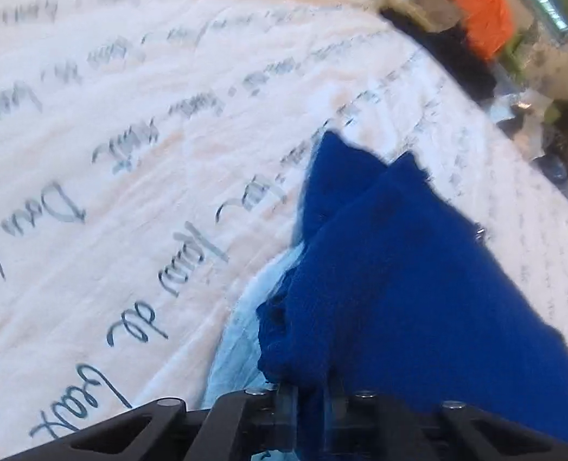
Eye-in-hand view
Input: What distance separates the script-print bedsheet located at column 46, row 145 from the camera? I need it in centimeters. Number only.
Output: 17
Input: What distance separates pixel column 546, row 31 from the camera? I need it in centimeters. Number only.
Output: 189
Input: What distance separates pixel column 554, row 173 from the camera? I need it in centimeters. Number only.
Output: 95
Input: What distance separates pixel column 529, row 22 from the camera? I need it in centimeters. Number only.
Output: 194
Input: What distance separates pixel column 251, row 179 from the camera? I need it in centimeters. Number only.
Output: 23
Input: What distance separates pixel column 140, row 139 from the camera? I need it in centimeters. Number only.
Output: 20
